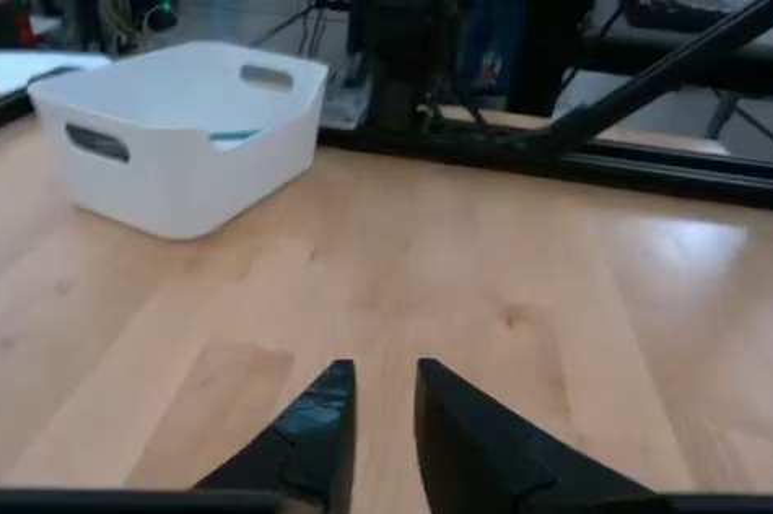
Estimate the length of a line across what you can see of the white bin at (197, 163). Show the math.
Real size ≈ 20.0 cm
Edge pixels: (61, 173), (321, 106)
Size in the image = sqrt((321 - 61)^2 + (173 - 106)^2) = 268 px
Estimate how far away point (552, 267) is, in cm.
36.0
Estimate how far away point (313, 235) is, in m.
0.376
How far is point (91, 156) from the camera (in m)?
0.342
